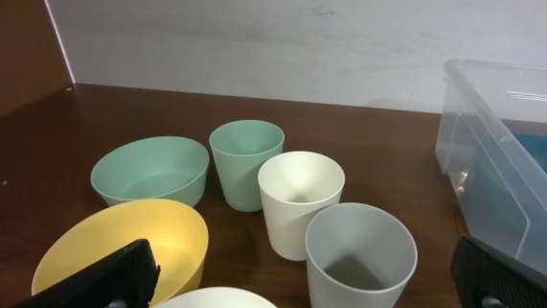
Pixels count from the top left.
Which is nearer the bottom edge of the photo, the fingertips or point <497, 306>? Point <497, 306> is nearer the bottom of the photo than the fingertips.
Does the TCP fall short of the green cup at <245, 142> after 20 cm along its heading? Yes
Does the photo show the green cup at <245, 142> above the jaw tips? Yes.
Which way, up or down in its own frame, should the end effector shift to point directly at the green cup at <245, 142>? It's down.
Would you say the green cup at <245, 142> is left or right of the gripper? Left, as far as I can tell.
